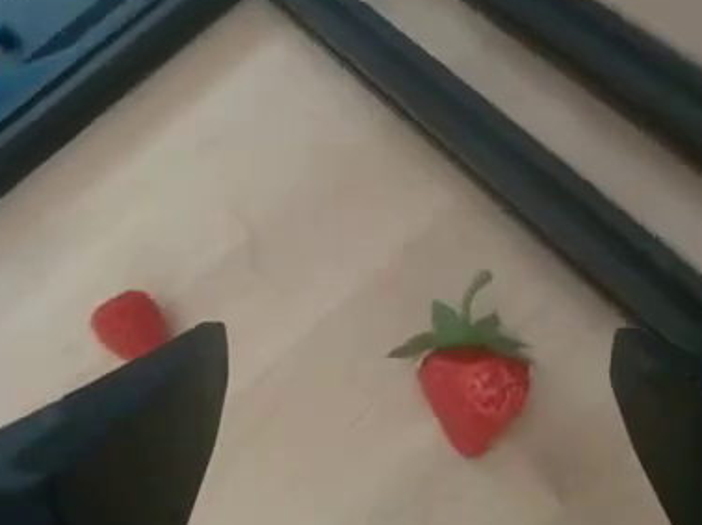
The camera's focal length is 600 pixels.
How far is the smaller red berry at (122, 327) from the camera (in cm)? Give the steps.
Real size: about 2.4 cm
Endpoints: (100, 341), (158, 308)
Size in the image = sqrt((158 - 100)^2 + (341 - 308)^2) = 67 px
Depth = focal length * real size / size in the image = 600 * 2.4 / 67 = 21.5 cm
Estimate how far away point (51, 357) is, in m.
0.24
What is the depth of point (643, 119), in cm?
21.2
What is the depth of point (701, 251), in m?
0.20
